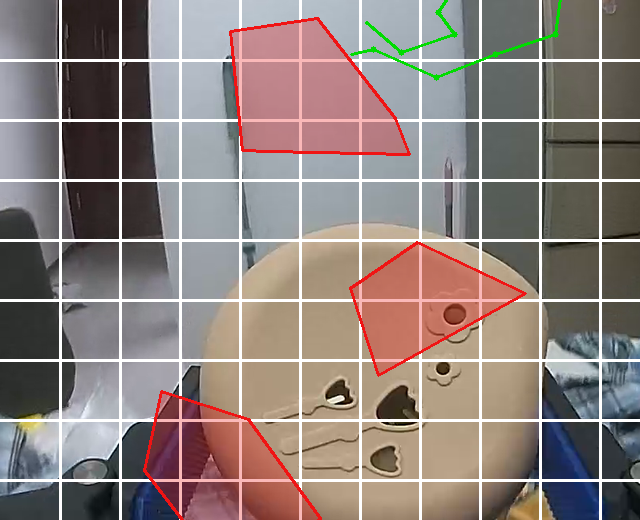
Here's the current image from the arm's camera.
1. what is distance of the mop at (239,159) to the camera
About 1.37 m.
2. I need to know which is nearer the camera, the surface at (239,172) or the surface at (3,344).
The surface at (3,344).
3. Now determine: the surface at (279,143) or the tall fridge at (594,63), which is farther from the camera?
The surface at (279,143).
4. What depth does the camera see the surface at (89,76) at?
About 3.52 m.
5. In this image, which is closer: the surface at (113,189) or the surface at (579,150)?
The surface at (579,150).
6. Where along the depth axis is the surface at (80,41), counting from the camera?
About 3.43 m.
